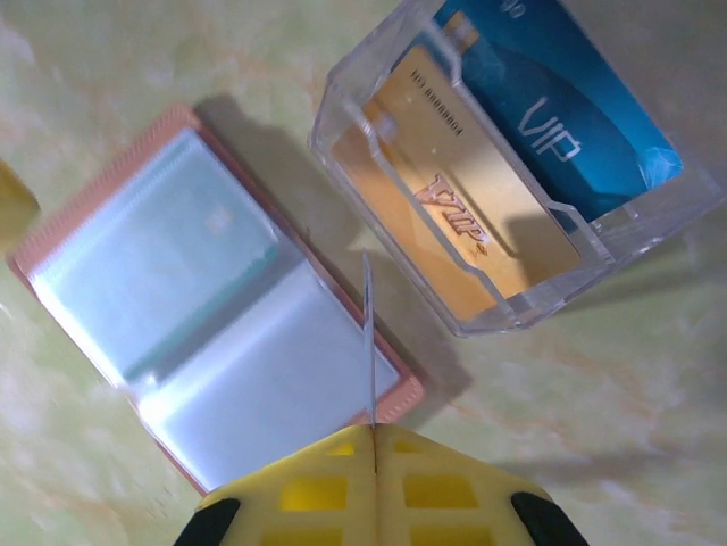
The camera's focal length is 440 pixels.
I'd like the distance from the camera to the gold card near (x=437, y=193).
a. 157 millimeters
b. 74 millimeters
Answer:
a. 157 millimeters
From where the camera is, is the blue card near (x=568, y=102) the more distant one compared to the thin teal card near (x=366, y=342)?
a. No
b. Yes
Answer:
a. No
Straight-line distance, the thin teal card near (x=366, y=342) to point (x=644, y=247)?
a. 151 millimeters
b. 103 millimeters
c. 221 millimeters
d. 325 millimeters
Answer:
b. 103 millimeters
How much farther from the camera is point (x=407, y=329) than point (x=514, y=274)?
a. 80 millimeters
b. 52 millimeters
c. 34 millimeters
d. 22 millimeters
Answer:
c. 34 millimeters
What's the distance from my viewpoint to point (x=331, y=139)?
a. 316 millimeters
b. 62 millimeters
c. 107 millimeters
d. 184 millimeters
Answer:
d. 184 millimeters
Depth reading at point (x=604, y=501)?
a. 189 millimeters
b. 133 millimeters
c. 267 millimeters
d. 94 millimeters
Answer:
a. 189 millimeters
